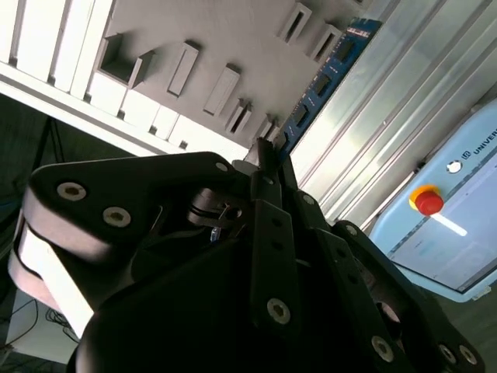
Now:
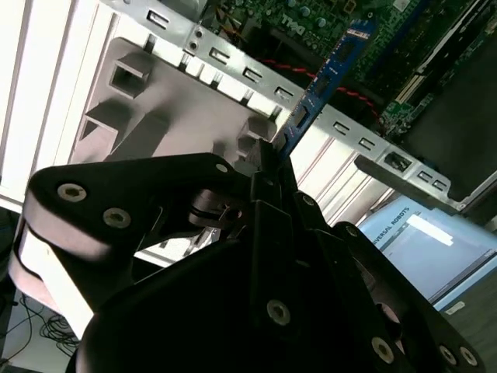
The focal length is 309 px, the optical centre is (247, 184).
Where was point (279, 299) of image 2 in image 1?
on the gripper
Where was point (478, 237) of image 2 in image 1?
out of view
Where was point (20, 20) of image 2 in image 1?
out of view
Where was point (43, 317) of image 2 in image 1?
hidden
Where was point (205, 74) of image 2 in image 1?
out of view
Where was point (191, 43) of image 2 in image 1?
out of view
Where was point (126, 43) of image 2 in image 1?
out of view
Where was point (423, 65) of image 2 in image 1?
out of view
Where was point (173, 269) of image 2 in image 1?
on the gripper
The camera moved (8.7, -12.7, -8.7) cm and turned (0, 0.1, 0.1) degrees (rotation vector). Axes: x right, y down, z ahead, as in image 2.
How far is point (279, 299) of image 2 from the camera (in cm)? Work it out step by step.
Match in image 1: it moves with the camera, so can't triangulate
Depth by eye ≈ 6.9 cm
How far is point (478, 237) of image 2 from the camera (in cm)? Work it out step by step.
Match in image 1: out of view, so can't triangulate
Depth by eye ≈ 43.3 cm
